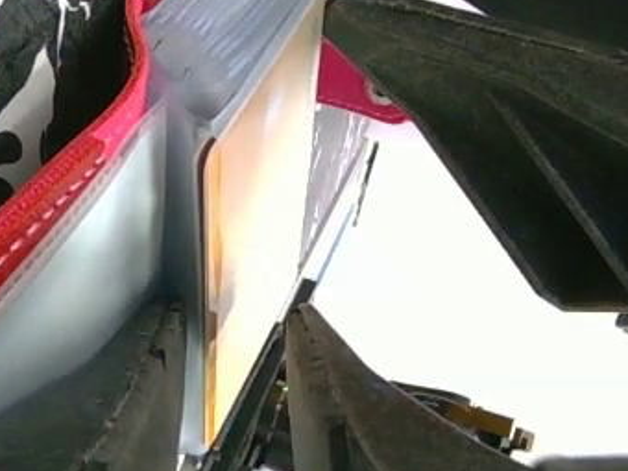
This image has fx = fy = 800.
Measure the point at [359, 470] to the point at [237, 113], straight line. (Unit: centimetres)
6.6

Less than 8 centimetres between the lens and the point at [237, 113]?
No.

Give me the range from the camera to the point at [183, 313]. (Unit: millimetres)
141

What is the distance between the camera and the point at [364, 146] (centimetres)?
64.5

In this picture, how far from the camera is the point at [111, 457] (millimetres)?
77

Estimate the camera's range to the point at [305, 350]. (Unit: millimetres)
116

